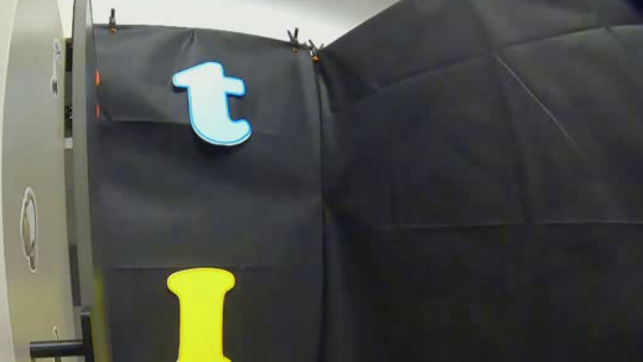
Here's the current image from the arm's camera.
Input: Guess how far pixel (253,25) is from the lens.
Output: Roughly 111.6 centimeters
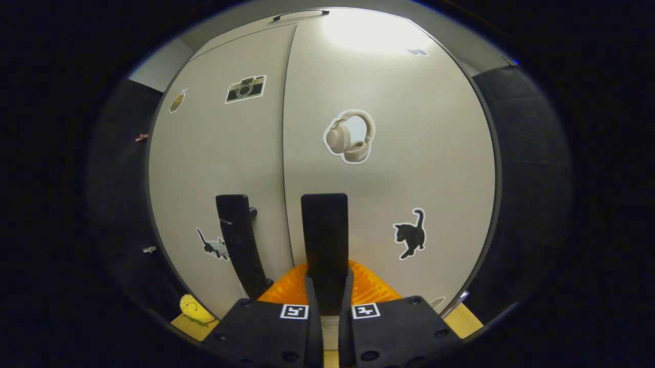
Input: Guess how far pixel (403,168) is from the lens.
Output: Roughly 14.5 centimeters
